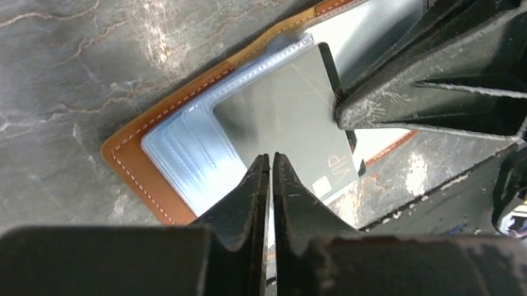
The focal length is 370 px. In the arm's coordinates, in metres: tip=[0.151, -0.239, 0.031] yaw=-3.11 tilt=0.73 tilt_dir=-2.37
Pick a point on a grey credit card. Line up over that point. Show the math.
Grey credit card: at (281, 113)
Where the gripper would land: (252, 152)
Offset right in the picture ≈ 0.013 m
Offset up in the picture ≈ 0.017 m
Picture right, in the arm's axes = (cos(yaw), sin(yaw)) = (cos(-3.11), sin(-3.11)) = (-1.000, -0.032)
Picture up, in the arm's axes = (-sin(yaw), cos(yaw)) = (0.032, -1.000)
Move = offset right · picture right + offset up · picture up = 0.013 · (-1.000, -0.032) + 0.017 · (0.032, -1.000) = (-0.012, -0.017) m
New position = tip + move = (0.151, -0.239) + (-0.012, -0.017) = (0.139, -0.256) m
Length of the move = √((-0.012)² + (-0.017)²) = 0.021 m
Lined up before moving (within 0.02 m)? 0.021 ≥ 0.02, so no
